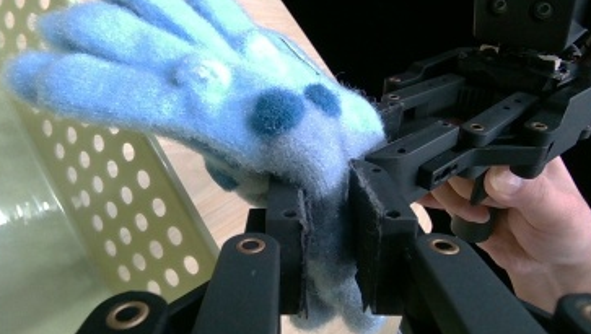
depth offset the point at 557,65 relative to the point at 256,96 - 6 cm.
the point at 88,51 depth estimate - 8 cm.
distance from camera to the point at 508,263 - 21 cm.
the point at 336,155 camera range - 10 cm.
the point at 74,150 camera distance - 19 cm.
